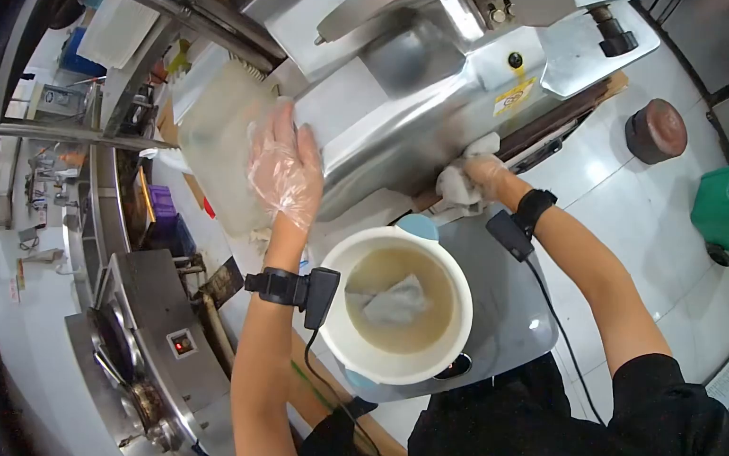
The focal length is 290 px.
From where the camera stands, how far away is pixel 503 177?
14.47 inches

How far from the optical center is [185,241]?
186.6 centimetres

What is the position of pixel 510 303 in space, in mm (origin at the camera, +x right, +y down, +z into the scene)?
(249, 130, 441)

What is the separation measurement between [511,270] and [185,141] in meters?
0.905

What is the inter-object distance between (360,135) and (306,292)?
0.187 metres

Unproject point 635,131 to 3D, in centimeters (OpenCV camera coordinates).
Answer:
(124.9, -48.5, 85.7)

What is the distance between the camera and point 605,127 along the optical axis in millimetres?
945

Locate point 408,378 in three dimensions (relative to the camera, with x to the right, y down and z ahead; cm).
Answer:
(6.5, 24.1, 41.7)

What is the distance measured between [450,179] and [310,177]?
0.776ft

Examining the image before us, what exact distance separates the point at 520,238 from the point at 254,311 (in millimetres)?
334

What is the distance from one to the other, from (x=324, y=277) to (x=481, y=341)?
321 mm

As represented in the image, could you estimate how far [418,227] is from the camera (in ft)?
1.366

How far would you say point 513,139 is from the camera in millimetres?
525

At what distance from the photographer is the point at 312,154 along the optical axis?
1.040ft

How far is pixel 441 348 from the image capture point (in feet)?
1.357

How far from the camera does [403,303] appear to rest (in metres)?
0.469

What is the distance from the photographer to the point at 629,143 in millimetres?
901
